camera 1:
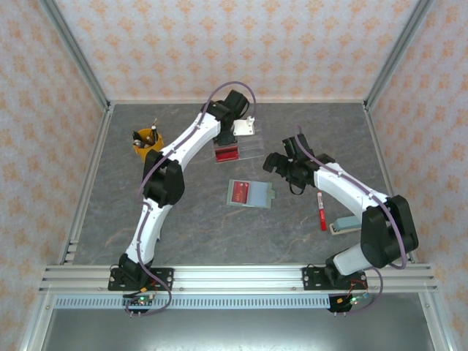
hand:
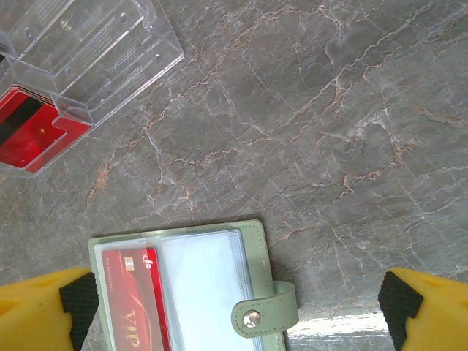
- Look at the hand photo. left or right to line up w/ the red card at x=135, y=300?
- Left
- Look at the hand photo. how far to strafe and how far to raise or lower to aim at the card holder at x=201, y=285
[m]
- Left: 0.025 m, down: 0.086 m
